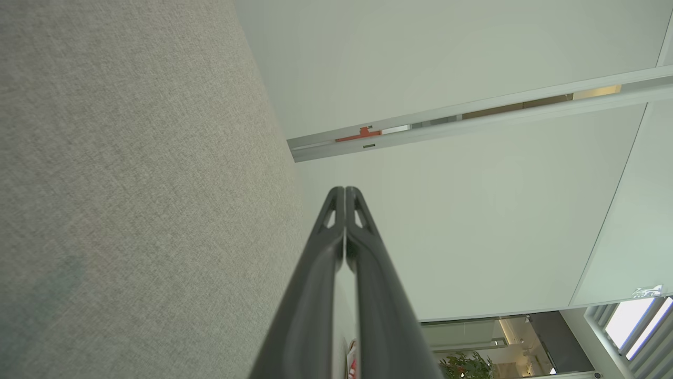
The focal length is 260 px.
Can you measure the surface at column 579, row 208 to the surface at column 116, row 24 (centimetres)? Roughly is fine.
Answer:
approx. 112 centimetres
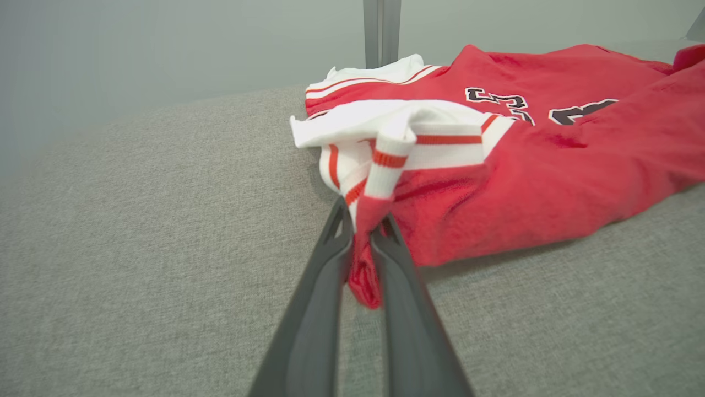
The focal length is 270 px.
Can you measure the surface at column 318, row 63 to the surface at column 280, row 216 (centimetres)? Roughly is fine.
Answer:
approx. 53 centimetres
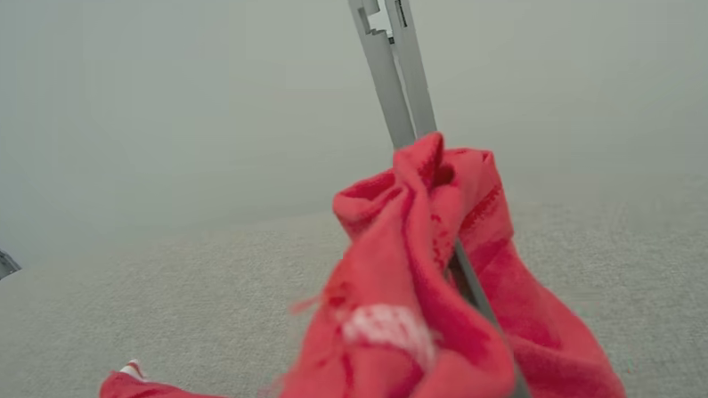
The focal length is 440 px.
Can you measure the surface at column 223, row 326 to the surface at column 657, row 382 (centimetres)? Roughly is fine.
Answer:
approx. 27 centimetres
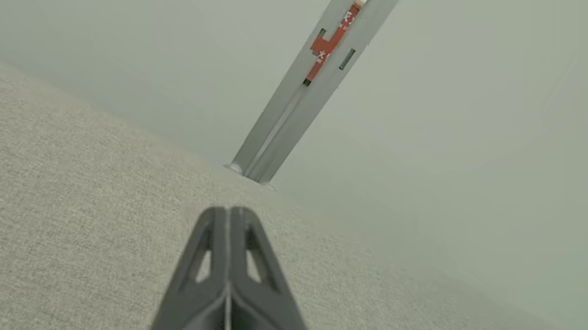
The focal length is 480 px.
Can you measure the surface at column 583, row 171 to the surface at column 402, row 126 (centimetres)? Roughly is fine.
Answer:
approx. 35 centimetres
